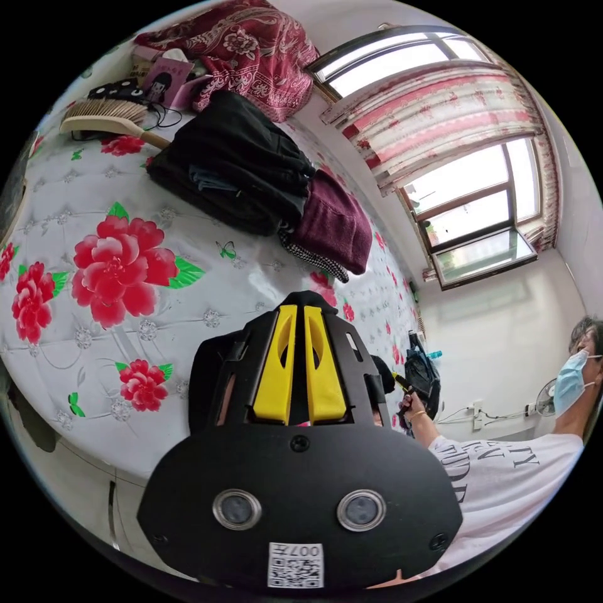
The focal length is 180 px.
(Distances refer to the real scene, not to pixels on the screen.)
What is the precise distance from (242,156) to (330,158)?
1.648 meters

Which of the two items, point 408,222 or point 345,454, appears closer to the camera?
point 345,454

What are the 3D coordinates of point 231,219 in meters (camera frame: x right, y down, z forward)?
(-0.189, -0.223, 0.407)

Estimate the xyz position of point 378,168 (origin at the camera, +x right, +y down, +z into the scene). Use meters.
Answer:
(0.726, -1.340, 1.326)

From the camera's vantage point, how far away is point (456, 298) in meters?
2.095

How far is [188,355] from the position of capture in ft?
0.922

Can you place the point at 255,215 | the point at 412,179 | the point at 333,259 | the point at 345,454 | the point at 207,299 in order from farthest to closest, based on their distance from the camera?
1. the point at 412,179
2. the point at 333,259
3. the point at 255,215
4. the point at 207,299
5. the point at 345,454

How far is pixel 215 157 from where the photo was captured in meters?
0.258

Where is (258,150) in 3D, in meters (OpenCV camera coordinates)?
(-0.101, -0.342, 0.294)

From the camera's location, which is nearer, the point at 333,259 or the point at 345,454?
the point at 345,454

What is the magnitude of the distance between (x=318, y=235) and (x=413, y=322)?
2054 mm

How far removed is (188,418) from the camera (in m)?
0.240

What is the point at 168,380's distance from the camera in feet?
0.791

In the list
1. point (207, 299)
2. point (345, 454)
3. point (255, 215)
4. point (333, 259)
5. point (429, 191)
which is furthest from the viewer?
point (429, 191)

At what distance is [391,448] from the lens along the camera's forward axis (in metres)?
0.043

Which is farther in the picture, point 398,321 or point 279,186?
point 398,321

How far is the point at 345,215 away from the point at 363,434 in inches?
24.06

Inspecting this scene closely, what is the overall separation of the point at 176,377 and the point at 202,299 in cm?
16.1

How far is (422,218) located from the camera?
1.922m

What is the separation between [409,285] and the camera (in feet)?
7.929

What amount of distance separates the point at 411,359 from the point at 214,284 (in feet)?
5.193

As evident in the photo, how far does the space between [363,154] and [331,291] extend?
156.5 cm

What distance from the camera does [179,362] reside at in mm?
265
